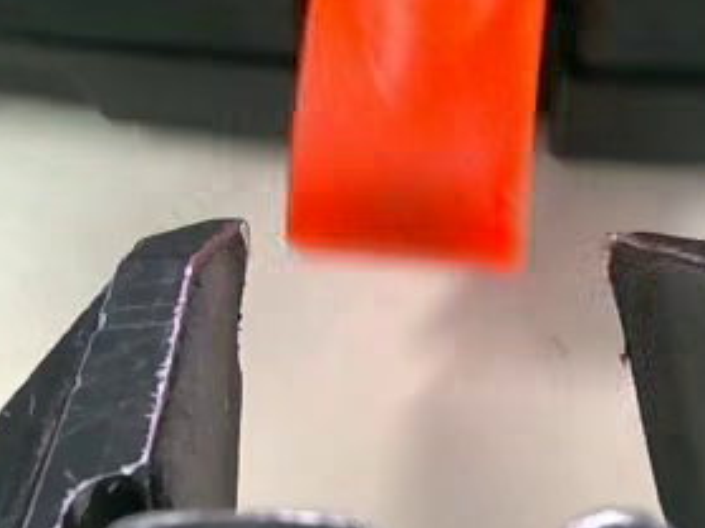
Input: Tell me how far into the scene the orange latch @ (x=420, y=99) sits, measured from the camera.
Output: 10.9 centimeters
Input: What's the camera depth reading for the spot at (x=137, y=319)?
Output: 7.5 centimeters
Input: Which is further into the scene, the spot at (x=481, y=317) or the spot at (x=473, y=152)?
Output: the spot at (x=481, y=317)
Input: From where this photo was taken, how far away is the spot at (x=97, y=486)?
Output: 6.3 centimeters
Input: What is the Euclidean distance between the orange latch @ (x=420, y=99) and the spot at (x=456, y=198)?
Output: 1.1 centimeters
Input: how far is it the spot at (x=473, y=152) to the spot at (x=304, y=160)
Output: 1.9 centimeters
